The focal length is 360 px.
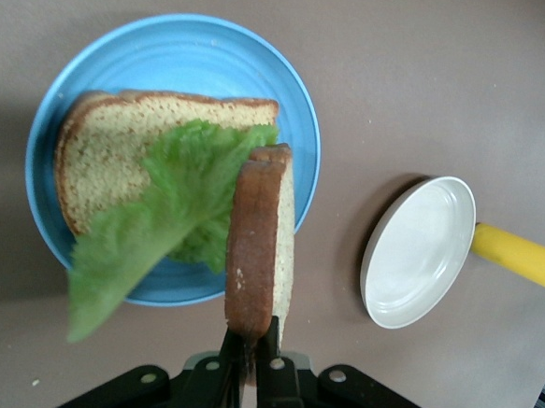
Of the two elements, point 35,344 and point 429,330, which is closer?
point 35,344

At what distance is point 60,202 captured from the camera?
0.218 metres

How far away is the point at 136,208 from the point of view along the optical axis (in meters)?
0.215

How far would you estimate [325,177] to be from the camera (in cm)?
34.7

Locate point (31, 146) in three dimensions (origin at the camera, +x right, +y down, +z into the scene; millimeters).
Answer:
(-129, -31, 193)

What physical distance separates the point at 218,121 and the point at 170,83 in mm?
39

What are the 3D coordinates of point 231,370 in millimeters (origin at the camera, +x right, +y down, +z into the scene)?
(-14, 55, 120)

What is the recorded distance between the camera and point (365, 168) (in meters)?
0.372

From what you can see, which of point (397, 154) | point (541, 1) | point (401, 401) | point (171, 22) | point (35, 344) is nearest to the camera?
point (401, 401)

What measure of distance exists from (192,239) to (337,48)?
201 millimetres

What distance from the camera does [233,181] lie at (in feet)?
0.661

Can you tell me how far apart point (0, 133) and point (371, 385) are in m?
0.229

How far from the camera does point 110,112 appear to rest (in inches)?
8.34

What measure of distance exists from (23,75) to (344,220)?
0.295 meters

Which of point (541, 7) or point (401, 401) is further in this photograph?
point (541, 7)

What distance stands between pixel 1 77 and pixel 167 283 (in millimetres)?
168

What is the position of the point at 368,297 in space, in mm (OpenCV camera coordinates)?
(115, 112, 433)

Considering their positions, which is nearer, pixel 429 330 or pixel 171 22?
pixel 171 22

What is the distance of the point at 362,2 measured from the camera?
0.992ft

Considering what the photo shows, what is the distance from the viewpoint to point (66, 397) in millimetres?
280

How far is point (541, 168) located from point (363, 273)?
425mm

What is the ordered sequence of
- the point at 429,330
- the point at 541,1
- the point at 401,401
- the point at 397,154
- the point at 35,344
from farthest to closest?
the point at 429,330 > the point at 541,1 > the point at 397,154 > the point at 35,344 > the point at 401,401

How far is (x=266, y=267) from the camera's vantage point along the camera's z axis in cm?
12.0
